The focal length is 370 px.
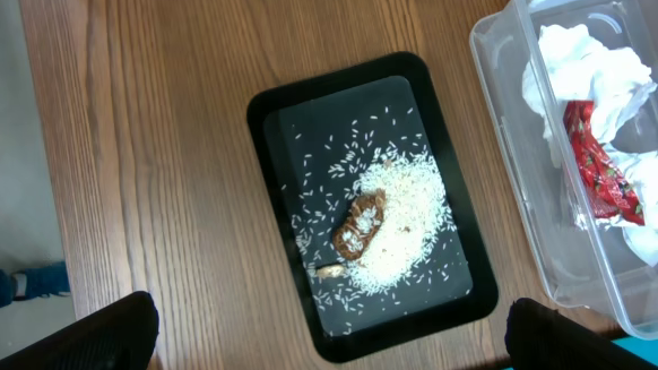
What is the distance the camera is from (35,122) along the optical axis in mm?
1224

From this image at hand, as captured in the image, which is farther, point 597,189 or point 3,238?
point 3,238

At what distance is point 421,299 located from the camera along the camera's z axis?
15.25 inches

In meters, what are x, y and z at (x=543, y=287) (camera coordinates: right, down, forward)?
(0.231, 0.111, 0.390)

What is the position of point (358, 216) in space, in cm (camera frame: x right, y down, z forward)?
(3.0, 3.1, 36.4)

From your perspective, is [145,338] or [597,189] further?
[597,189]

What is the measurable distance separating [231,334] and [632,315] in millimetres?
376

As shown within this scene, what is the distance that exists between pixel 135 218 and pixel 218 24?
230 mm

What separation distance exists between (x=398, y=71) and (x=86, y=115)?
1.117 feet

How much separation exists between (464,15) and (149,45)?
1.148ft

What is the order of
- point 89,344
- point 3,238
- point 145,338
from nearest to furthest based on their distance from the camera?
point 89,344 < point 145,338 < point 3,238

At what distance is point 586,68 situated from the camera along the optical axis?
1.229 ft

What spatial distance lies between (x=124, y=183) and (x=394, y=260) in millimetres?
298

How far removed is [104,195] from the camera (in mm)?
393

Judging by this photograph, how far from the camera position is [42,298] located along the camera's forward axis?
46.69 inches

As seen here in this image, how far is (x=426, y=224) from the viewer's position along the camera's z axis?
38.9cm

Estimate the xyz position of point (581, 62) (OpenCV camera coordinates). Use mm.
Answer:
(263, -127, 374)

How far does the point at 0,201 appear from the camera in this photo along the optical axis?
1212mm

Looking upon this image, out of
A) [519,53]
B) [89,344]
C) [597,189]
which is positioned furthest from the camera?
[519,53]

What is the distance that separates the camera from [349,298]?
387mm

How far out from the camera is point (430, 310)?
15.23 inches

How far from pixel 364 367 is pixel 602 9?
1.534 feet

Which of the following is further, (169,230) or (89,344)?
(169,230)
